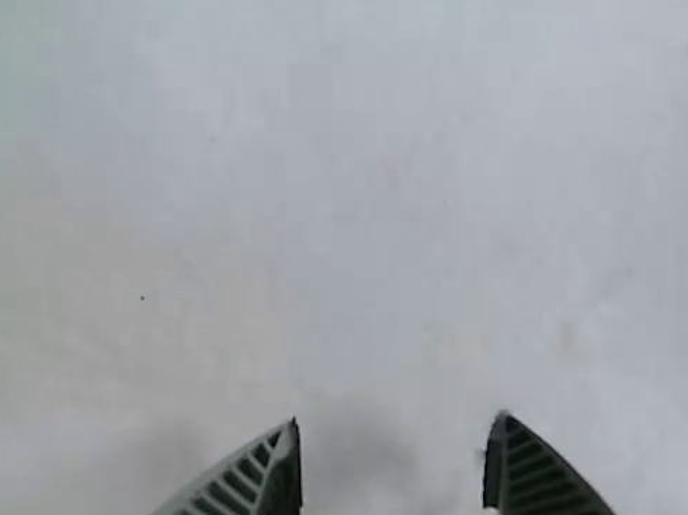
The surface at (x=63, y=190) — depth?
Estimated at 14.4 cm.

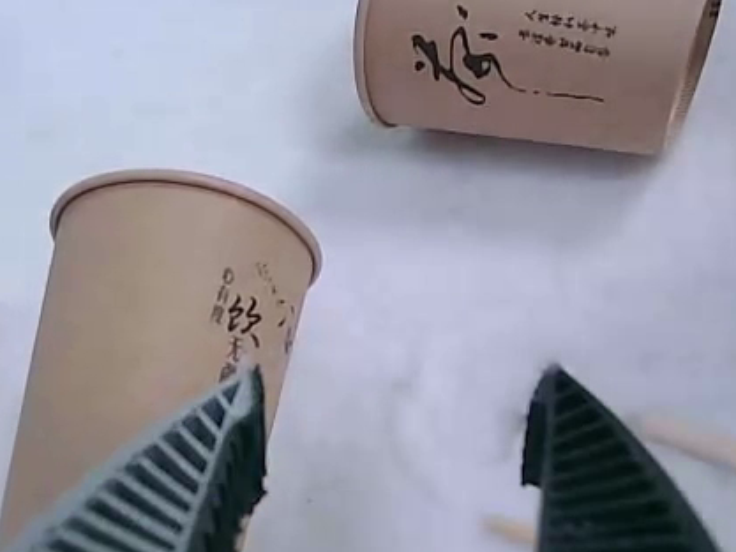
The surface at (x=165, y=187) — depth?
Estimated at 17.3 cm.

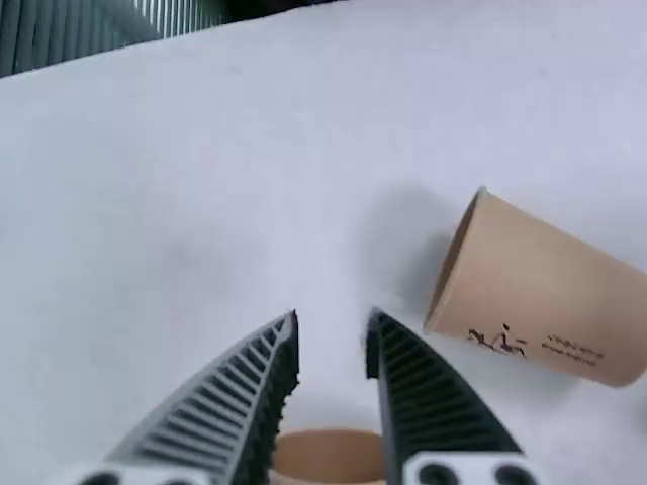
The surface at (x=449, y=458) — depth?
Estimated at 7.5 cm.

